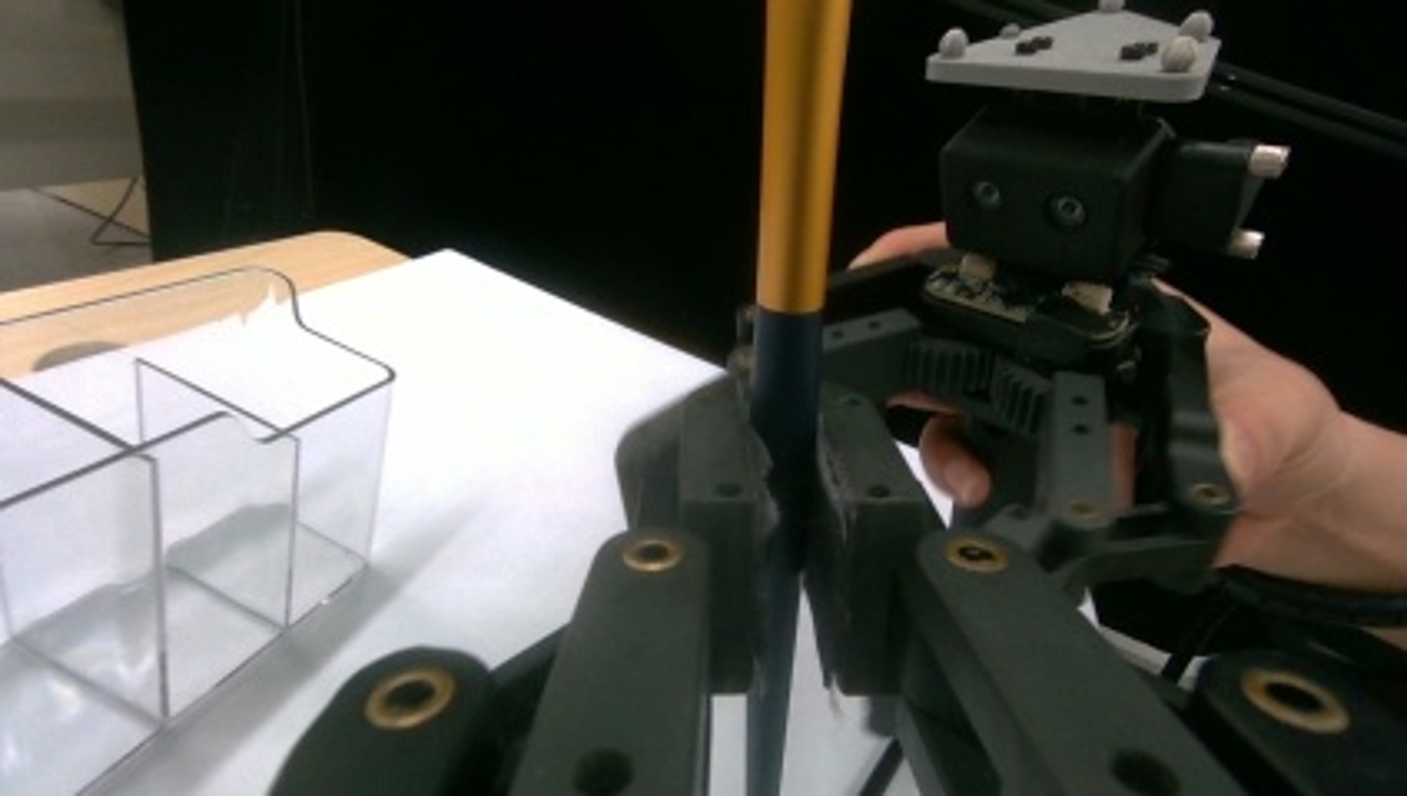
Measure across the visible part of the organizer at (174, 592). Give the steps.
Actual size ≈ 12.6 cm
Edge pixels: (197, 280), (197, 701)
Apparent size = 701 - 280 = 421 px
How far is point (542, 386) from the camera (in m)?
0.428
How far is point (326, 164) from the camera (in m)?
1.145
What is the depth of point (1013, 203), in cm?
15.4
